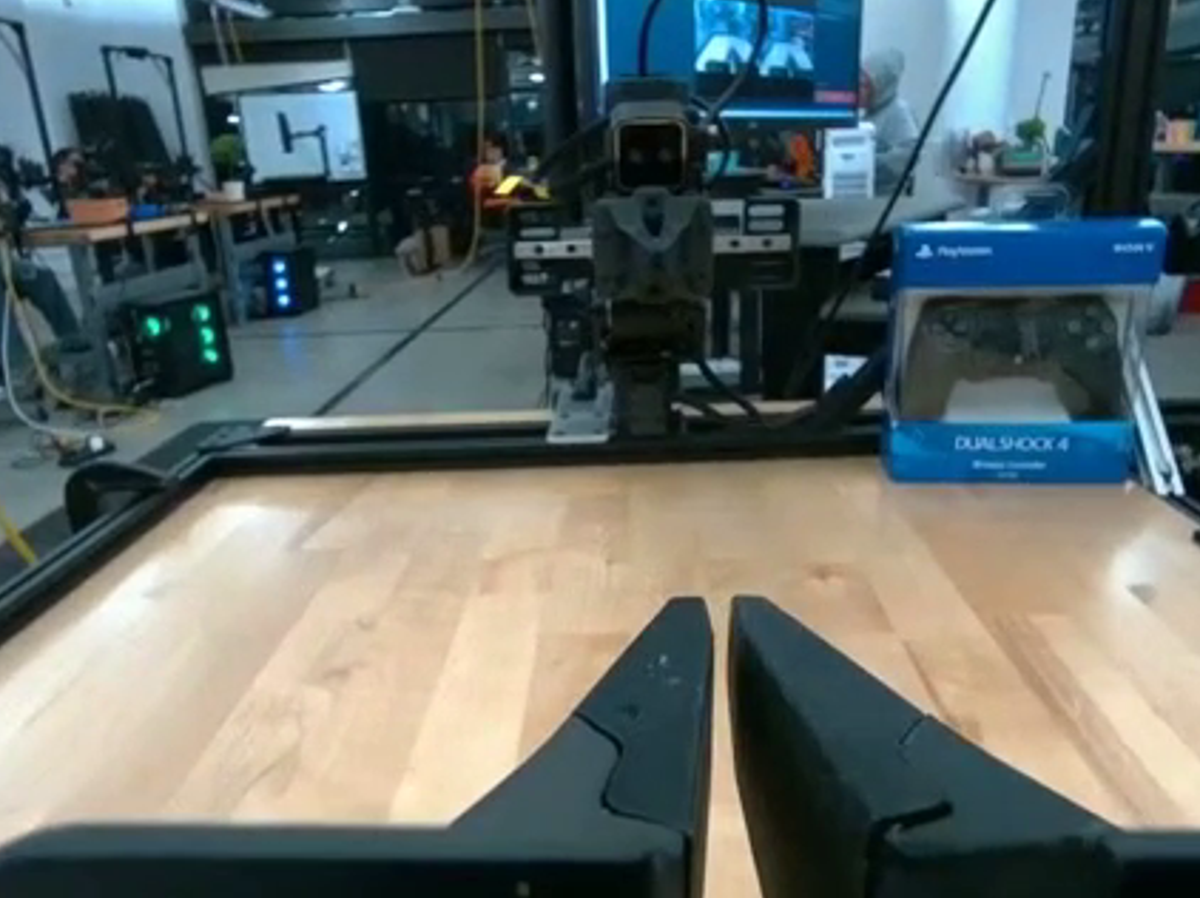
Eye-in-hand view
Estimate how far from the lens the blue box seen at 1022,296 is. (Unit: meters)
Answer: About 0.643 m.
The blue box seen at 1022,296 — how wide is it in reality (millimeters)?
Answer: About 172 mm.
